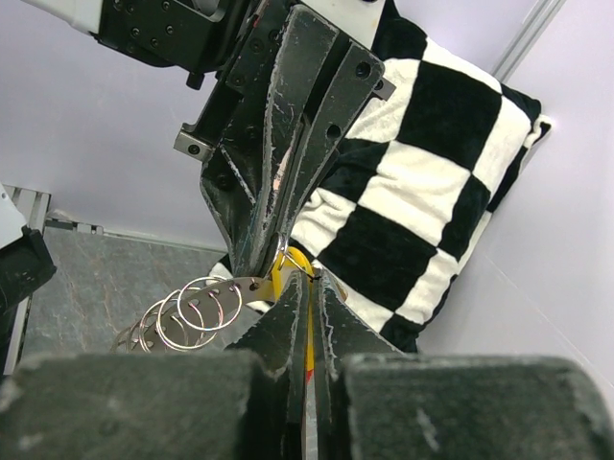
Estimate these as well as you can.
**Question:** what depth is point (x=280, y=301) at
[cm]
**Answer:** 11.0 centimetres

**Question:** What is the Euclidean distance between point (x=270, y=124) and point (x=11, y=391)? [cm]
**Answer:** 15.7 centimetres

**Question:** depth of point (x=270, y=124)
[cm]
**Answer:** 17.8 centimetres

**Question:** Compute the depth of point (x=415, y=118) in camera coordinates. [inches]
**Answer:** 27.0 inches

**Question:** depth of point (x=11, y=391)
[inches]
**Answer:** 1.3 inches

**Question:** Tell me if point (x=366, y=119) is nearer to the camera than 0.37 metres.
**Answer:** no

